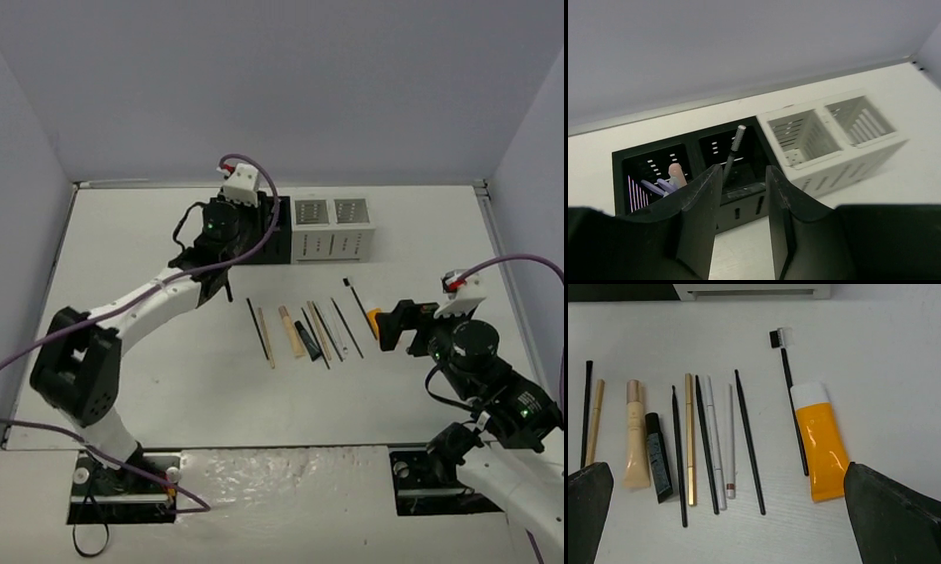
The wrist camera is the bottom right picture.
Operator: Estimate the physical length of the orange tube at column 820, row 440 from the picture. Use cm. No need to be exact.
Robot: 12 cm
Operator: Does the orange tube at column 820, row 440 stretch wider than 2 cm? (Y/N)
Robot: Y
